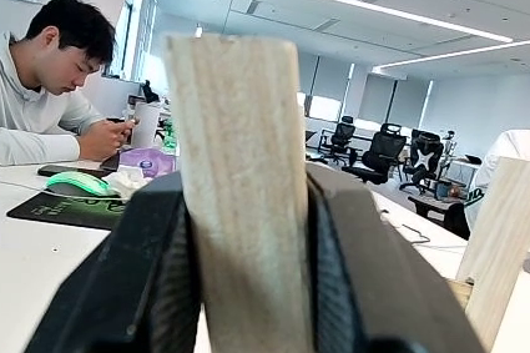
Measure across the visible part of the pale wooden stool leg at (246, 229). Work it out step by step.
Real span ≈ 2.1 cm
Edge pixels: (195, 235), (305, 224)
Span in the image = sqrt((305 - 195)^2 + (235 - 224)^2) = 111 px
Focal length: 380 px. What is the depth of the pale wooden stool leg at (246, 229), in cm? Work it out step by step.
Depth = focal length * real span / span in the image = 380 * 2.1 / 111 = 7.2 cm
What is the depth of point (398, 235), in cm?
6.4
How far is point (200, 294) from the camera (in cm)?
7.8
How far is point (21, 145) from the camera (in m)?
0.864
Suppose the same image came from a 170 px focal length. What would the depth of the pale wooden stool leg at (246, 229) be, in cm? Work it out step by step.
Depth = focal length * real span / span in the image = 170 * 2.1 / 111 = 3.2 cm
